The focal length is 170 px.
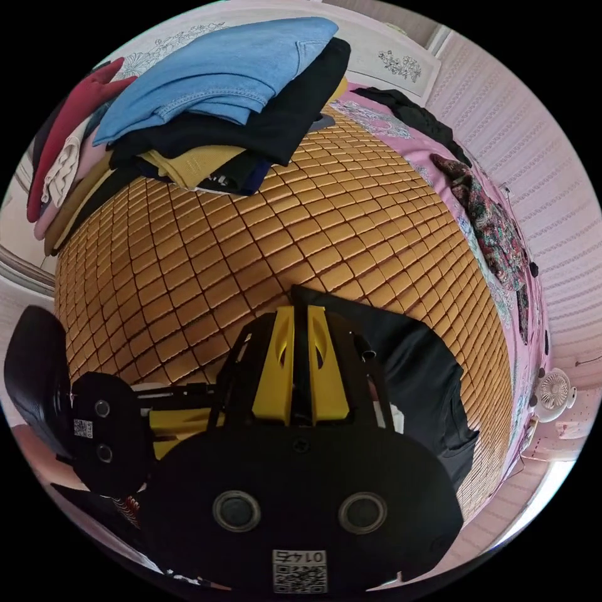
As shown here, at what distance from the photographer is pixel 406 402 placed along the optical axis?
19.6 cm

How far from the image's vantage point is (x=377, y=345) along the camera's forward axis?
210 millimetres

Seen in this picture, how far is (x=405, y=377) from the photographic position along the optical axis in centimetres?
20.3

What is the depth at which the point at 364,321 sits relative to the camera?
8.47 inches

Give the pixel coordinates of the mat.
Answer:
(251,251)

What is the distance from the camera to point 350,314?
0.700 feet

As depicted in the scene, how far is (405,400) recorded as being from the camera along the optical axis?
0.645 feet

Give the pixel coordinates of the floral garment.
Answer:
[495,232]

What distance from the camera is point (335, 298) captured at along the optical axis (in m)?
0.219

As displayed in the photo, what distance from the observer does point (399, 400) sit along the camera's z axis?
197 millimetres

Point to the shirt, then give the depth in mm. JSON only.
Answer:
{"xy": [421, 375], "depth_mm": 205}
